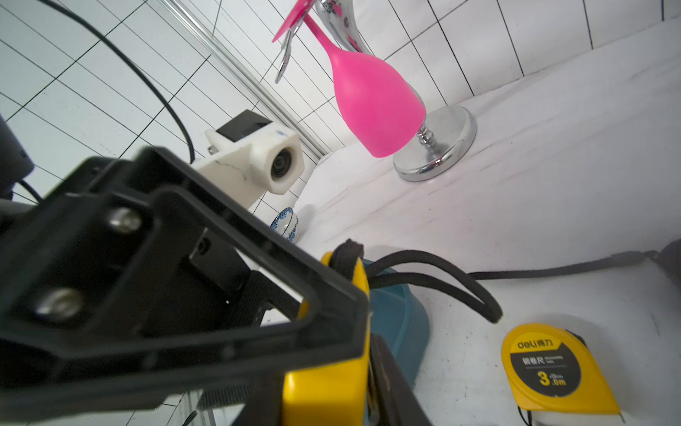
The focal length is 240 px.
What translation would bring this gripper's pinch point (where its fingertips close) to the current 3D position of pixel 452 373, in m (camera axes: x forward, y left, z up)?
(0.141, -0.121, -0.098)

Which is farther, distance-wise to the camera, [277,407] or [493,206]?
[493,206]

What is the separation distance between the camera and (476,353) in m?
0.231

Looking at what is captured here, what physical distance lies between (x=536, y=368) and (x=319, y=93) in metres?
0.664

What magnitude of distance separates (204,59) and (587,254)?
88.0 cm

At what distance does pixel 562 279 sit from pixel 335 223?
1.294ft

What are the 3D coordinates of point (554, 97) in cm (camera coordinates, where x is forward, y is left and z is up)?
(31.7, -29.9, 14.3)

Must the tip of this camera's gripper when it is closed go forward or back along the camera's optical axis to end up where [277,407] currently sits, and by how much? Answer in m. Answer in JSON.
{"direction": "back", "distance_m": 0.034}

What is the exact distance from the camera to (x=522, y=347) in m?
0.189

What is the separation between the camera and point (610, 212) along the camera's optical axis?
21.5 cm

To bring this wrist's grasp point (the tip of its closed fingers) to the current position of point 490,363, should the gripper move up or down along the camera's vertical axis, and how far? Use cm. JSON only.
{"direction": "down", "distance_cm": 7.9}

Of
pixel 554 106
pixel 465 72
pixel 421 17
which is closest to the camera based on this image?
pixel 554 106

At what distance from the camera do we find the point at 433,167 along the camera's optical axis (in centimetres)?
39.4

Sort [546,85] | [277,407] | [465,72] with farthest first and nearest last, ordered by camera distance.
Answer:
[465,72], [546,85], [277,407]

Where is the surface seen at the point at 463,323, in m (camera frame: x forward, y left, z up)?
(0.253, -0.141, -0.110)

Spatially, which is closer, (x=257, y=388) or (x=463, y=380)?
(x=257, y=388)

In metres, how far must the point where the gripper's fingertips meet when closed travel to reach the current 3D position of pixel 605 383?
0.195

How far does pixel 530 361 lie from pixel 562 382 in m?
0.019

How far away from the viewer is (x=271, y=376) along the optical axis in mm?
70

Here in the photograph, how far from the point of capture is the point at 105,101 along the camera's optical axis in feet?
1.837

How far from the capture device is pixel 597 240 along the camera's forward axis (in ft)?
0.692

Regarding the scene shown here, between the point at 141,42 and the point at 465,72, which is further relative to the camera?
the point at 141,42

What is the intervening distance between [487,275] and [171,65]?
32.70 inches

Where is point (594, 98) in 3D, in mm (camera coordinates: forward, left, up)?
(278, -309, 125)

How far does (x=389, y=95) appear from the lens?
25.5 cm

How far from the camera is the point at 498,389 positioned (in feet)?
0.679

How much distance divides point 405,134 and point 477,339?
0.213 meters
